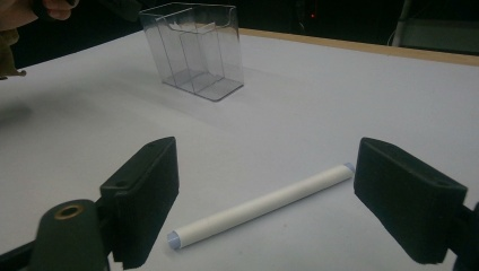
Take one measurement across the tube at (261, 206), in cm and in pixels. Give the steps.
Actual size: about 1.2 cm
Opposite edges: (258, 198), (265, 215)
Apparent size = sqrt((265 - 258)^2 + (215 - 198)^2) = 18 px
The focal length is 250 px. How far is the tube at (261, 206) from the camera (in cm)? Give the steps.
Depth = focal length * actual size / apparent size = 250 * 1.2 / 18 = 16.7 cm
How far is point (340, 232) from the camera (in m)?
0.160
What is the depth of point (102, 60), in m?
0.503
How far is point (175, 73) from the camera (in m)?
0.340
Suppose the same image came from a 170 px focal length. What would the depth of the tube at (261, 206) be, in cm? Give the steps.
Depth = focal length * actual size / apparent size = 170 * 1.2 / 18 = 11.3 cm
